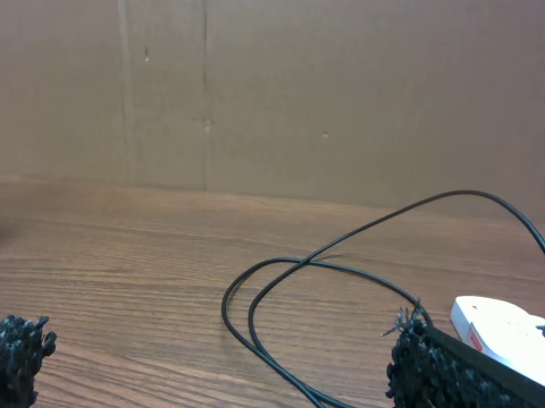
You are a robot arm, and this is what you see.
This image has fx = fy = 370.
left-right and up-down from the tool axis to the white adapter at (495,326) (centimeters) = right: 21.5 / down: 13.8
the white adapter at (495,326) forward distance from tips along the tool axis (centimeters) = 15.1
